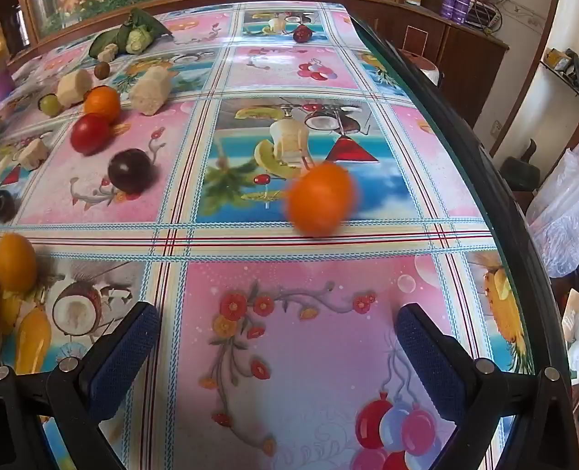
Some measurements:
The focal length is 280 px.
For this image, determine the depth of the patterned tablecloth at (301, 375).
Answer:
around 0.100 metres
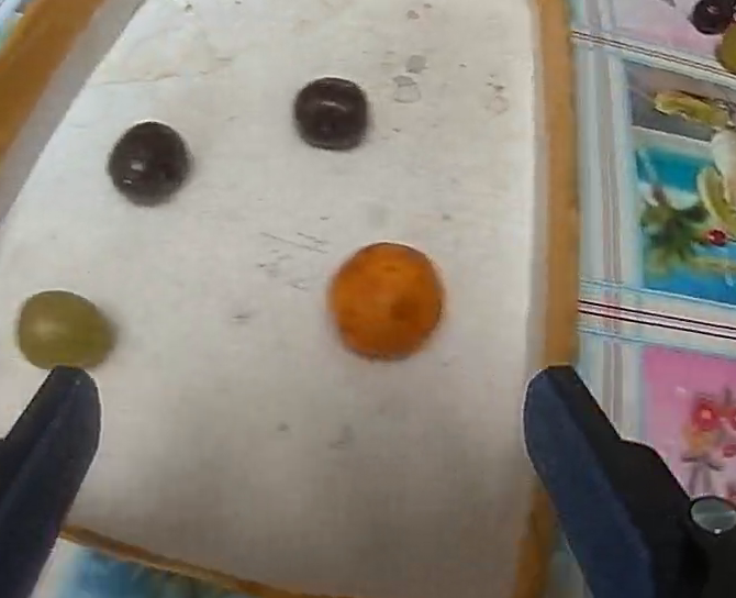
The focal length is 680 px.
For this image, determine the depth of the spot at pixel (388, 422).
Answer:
around 0.187 metres
